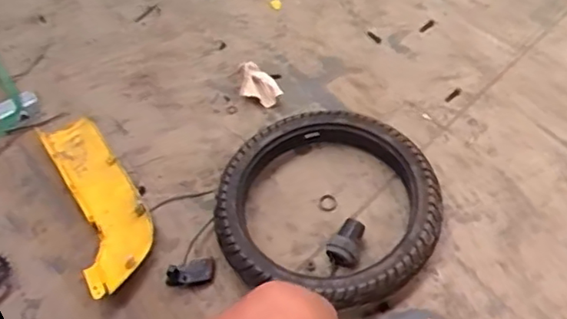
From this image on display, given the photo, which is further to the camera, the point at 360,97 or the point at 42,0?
the point at 42,0

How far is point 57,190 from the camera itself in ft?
3.529

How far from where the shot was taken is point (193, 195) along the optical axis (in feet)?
3.471

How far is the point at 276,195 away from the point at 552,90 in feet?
1.858

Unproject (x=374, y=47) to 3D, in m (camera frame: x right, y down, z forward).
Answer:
(0.184, -0.227, 1.227)

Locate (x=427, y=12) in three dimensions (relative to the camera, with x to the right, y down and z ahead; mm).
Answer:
(301, -308, 1269)

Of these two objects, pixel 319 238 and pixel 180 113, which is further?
pixel 180 113

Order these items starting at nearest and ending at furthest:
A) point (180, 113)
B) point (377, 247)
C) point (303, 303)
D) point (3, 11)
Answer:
point (303, 303), point (377, 247), point (180, 113), point (3, 11)

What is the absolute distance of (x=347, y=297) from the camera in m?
0.892

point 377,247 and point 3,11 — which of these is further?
point 3,11

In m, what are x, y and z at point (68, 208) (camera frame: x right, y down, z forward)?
(-0.373, 0.086, 1.054)

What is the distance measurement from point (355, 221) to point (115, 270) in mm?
390

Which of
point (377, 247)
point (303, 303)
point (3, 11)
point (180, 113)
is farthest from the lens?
point (3, 11)

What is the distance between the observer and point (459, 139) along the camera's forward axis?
1.100 meters

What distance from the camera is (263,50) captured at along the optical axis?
122.5cm

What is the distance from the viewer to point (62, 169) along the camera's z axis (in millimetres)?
1080

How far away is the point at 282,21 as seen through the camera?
126.0cm

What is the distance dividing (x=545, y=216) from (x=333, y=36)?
0.532 metres

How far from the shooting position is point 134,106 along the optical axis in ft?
3.838

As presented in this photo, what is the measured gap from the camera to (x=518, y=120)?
3.674ft

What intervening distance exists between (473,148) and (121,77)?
0.686 metres

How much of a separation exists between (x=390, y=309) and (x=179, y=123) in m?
0.513

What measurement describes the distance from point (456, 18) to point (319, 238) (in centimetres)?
57.8
